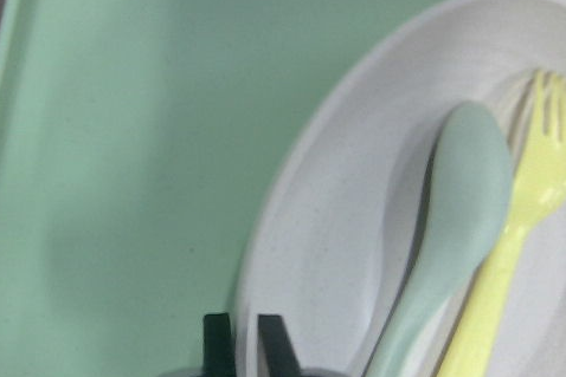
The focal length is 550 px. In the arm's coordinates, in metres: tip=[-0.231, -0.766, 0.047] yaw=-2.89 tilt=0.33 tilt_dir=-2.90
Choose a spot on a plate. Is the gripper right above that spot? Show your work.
Plate: at (327, 259)
Going straight down, the gripper lands at: (245, 353)
Gap right in the picture ≈ 0.038 m
Gap up in the picture ≈ 0.018 m
Picture right, in the arm's axes = (cos(yaw), sin(yaw)) = (cos(-2.89), sin(-2.89)) = (-0.969, -0.249)
Picture up, in the arm's axes = (-sin(yaw), cos(yaw)) = (0.249, -0.969)
Move = gap right · picture right + gap up · picture up = 0.038 · (-0.969, -0.249) + 0.018 · (0.249, -0.969) = (-0.032, -0.027) m
New position = tip + move = (-0.231, -0.766) + (-0.032, -0.027) = (-0.263, -0.793) m
Length of the move = √((-0.032)² + (-0.027)²) = 0.042 m
Lined up (within 0.02 m)? 0.042 ≥ 0.02, so no
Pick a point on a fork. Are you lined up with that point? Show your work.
Fork: at (545, 173)
Going straight down, the gripper lands at: (245, 353)
Gap right in the picture ≈ 0.120 m
Gap up in the picture ≈ 0.044 m
Picture right, in the arm's axes = (cos(yaw), sin(yaw)) = (cos(-2.89), sin(-2.89)) = (-0.969, -0.249)
Picture up, in the arm's axes = (-sin(yaw), cos(yaw)) = (0.249, -0.969)
Move = gap right · picture right + gap up · picture up = 0.120 · (-0.969, -0.249) + 0.044 · (0.249, -0.969) = (-0.105, -0.073) m
New position = tip + move = (-0.231, -0.766) + (-0.105, -0.073) = (-0.336, -0.839) m
Length of the move = √((-0.105)² + (-0.073)²) = 0.128 m
Lined up (within 0.02 m)? 0.128 ≥ 0.02, so no
